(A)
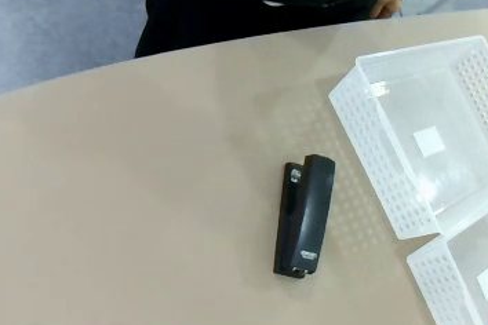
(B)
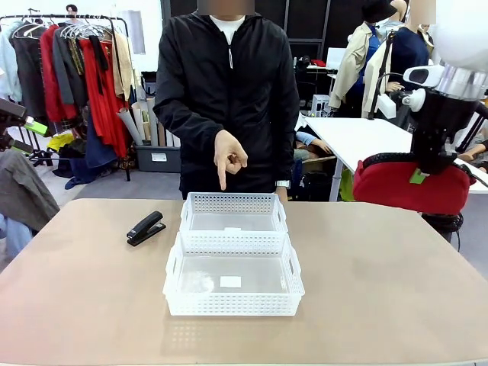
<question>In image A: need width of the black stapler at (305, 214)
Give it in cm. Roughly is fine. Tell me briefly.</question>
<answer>Best guess: 5cm.</answer>
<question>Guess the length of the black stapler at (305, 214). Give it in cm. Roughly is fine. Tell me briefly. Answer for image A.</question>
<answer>Around 12cm long.</answer>
